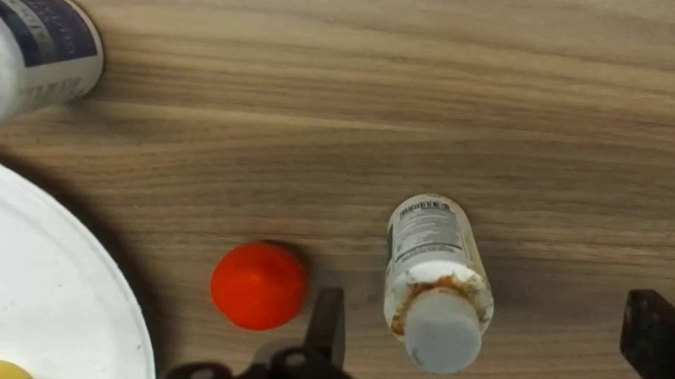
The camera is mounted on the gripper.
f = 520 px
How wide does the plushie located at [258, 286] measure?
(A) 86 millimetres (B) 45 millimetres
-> B
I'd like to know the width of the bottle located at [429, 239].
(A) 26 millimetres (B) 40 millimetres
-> B
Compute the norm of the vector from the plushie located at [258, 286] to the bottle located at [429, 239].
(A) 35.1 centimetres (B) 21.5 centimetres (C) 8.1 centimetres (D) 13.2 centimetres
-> C
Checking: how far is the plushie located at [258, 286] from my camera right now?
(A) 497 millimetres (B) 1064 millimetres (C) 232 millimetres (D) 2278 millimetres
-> C
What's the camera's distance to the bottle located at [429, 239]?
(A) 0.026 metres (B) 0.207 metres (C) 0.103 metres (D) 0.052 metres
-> B
